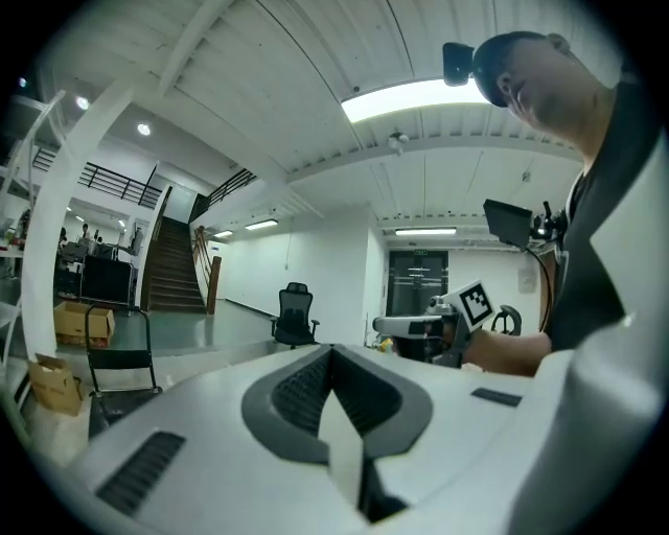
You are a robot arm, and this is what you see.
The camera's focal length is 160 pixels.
farther one between point 389,227 and point 209,184 = point 209,184
nearest to cam (point 287,291|point 286,131) = point 286,131
depth of point 202,332 (m) = 1.9
range to point 432,193 (m) = 2.3
point 350,169 distance to camera (m) = 2.1
point-to-point distance point 432,193–point 389,227 (m) = 1.3
